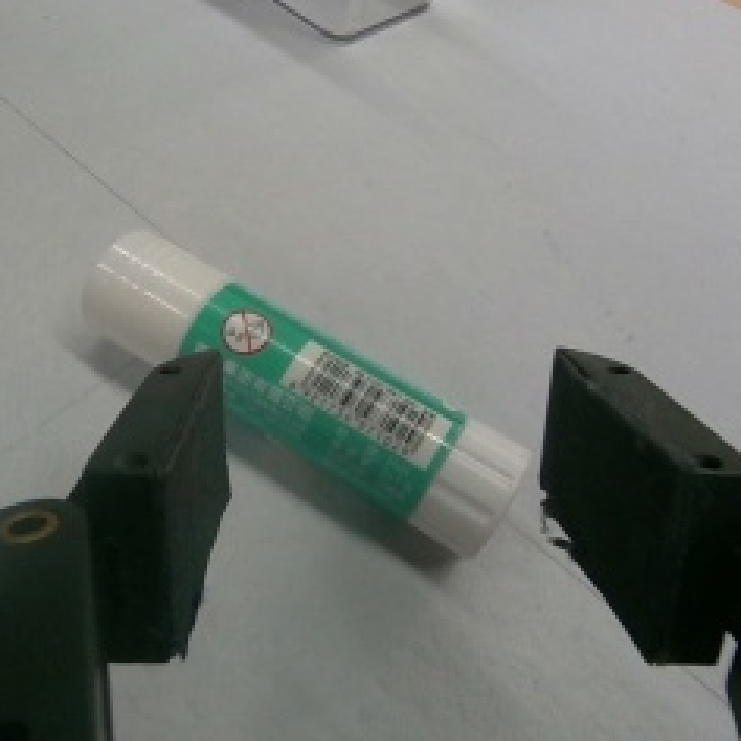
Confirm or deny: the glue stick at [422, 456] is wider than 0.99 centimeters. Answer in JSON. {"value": true}
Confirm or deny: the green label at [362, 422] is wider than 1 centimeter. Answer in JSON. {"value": true}
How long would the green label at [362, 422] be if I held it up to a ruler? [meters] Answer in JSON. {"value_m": 0.056}
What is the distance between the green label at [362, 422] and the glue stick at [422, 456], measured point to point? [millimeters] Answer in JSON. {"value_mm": 13}
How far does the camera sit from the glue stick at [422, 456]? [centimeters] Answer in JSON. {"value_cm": 12.9}
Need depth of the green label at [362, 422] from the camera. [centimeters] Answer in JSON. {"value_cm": 13.1}
